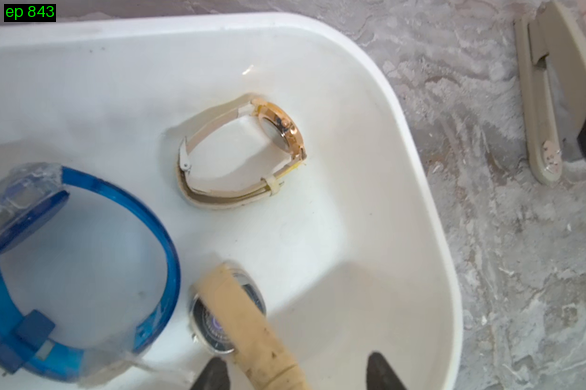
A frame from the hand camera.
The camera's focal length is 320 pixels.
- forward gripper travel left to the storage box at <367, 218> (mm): 76
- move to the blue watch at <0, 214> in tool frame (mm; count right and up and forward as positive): (-96, 35, 26)
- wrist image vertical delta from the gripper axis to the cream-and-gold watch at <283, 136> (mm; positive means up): 38
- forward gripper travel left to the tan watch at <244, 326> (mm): 29
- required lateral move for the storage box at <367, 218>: right
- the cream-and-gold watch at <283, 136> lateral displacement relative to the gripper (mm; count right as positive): -7
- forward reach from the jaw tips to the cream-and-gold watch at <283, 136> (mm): 93
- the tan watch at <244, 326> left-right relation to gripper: left
